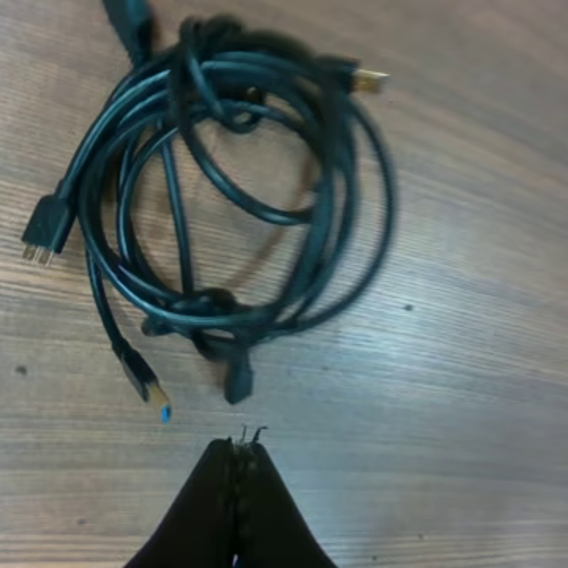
Compute the lateral displacement of the connector at (46, 234) from the center of the fingertips. Report lengths in millimeters.
left 75

Where does the connector at (46, 234) lie vertically with respect to the gripper's line of approach, according to the wrist camera, in millimeters?
up 3

Tell me the along-axis distance from the gripper's tips to the connector at (46, 234). Report lengths in millimeters. Digits only.
114

